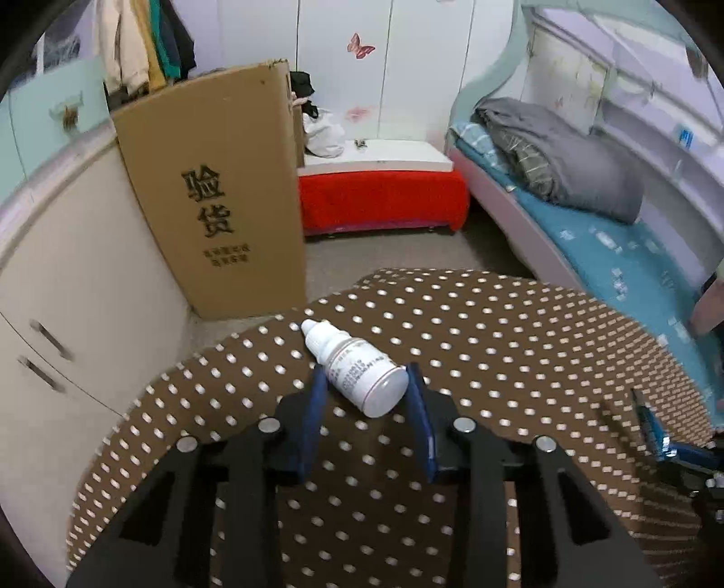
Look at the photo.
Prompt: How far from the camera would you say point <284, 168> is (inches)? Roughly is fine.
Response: about 25 inches

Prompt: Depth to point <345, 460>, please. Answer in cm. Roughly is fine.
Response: about 11 centimeters

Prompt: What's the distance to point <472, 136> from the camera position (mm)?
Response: about 1128 millimeters

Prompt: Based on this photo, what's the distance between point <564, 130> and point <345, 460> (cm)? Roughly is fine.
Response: about 155 centimeters

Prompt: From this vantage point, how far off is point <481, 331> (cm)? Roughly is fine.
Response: about 15 centimeters

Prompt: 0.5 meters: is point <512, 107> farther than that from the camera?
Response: yes

